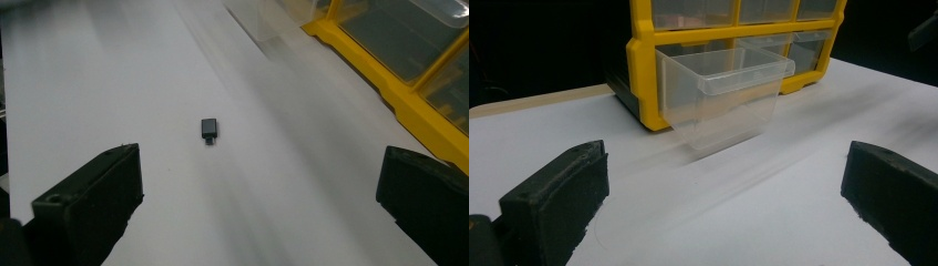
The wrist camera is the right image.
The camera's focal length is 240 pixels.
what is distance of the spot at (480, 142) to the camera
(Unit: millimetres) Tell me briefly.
278 mm, roughly.
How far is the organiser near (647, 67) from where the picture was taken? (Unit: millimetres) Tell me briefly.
253 mm.
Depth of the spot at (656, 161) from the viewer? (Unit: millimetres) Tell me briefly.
Roughly 267 mm.
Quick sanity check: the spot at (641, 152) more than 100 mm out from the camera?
yep
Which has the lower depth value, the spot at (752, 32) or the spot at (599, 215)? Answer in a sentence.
The spot at (599, 215) sits closer.
